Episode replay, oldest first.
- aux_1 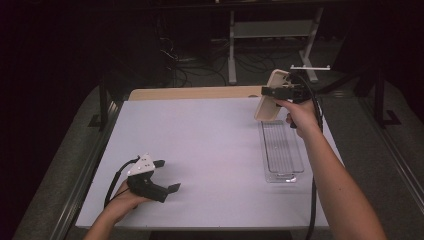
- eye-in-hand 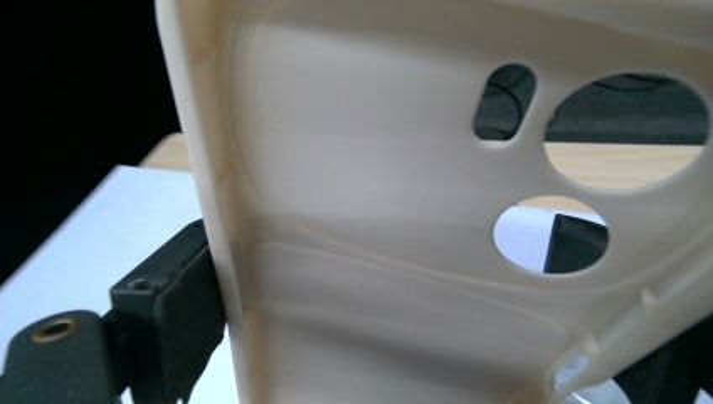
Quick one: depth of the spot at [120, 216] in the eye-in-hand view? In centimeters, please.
Around 49.3 centimetres.
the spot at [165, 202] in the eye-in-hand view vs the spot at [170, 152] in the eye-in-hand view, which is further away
The spot at [170, 152] in the eye-in-hand view.
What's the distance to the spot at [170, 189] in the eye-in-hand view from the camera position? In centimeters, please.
Around 48.7 centimetres.
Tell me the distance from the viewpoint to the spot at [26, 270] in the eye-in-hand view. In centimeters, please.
Around 49.7 centimetres.
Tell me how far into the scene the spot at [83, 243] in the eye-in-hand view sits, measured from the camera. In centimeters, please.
Around 48.7 centimetres.
